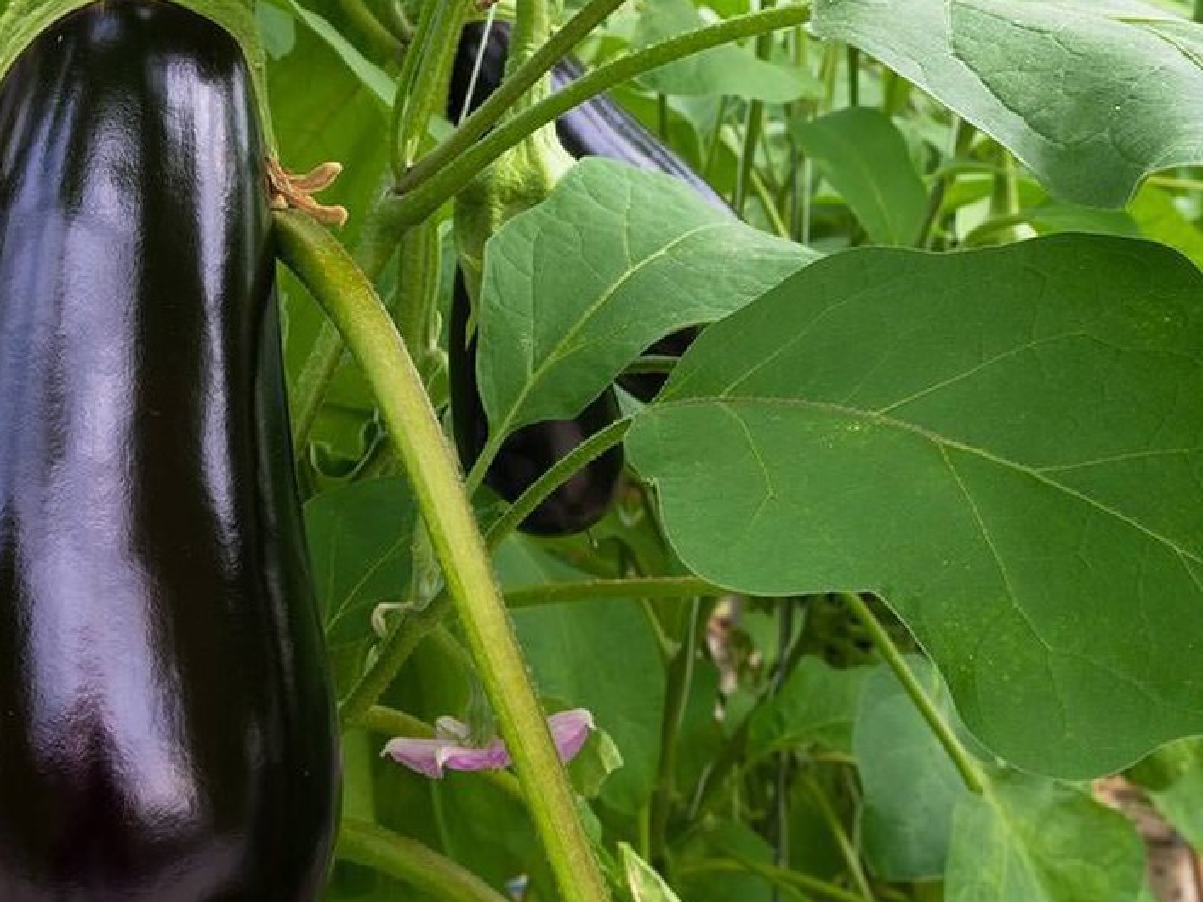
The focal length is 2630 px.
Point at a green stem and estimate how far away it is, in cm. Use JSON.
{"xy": [550, 108], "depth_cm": 56.7}
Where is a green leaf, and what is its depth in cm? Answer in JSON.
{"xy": [606, 286], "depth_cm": 61.1}
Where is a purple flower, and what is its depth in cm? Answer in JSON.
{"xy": [482, 754], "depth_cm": 61.8}
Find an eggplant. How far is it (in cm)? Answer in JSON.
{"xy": [109, 567], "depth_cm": 46.0}
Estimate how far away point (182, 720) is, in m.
0.46
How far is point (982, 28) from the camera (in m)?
0.53
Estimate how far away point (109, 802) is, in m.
0.46
